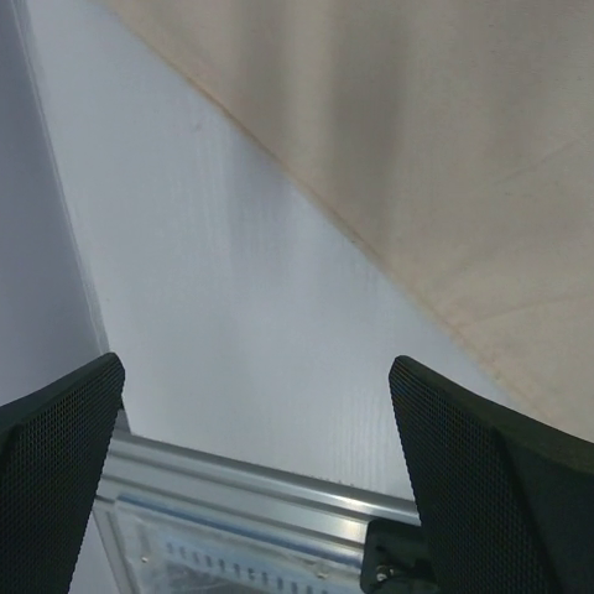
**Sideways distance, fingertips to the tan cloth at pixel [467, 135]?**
Right: 0.072 metres.

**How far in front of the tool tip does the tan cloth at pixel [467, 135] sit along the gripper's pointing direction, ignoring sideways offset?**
0.070 metres.

